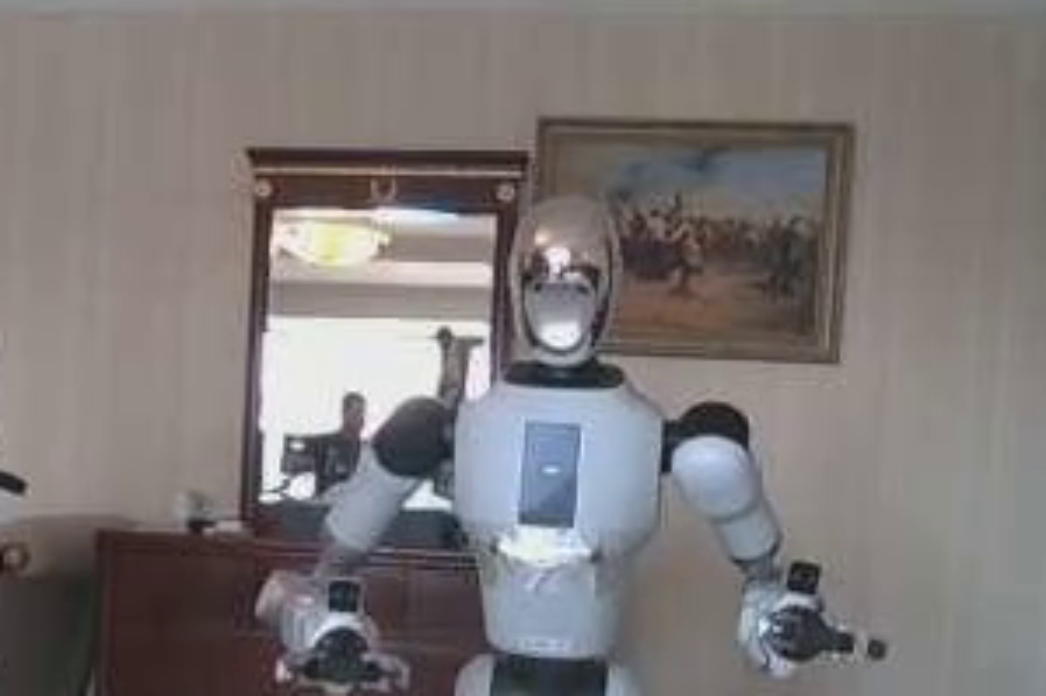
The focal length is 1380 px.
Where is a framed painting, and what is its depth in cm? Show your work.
Location: (690, 243)
Opposite edges: (686, 356), (692, 122)
Apparent size = √((692 − 686)² + (356 − 122)²) = 234 px
Actual size ≈ 60.0 cm
Depth = focal length × actual size ÷ apparent size = 1380 × 60.0 ÷ 234 = 353.8 cm
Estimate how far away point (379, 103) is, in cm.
364.7
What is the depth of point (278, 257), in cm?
364.9
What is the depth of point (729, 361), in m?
3.526
